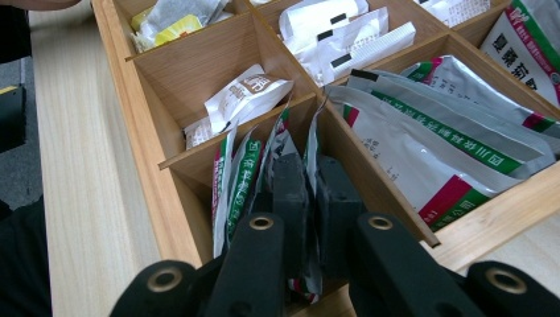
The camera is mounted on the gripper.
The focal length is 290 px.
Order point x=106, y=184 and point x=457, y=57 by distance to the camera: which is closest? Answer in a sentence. The nearer one is point x=457, y=57.
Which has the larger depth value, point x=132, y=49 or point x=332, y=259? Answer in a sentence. Point x=132, y=49 is the more distant one.
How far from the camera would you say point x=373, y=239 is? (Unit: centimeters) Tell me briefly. Roughly 6.2 cm from the viewpoint.
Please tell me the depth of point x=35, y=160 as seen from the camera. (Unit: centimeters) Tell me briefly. 100.4 cm or so.
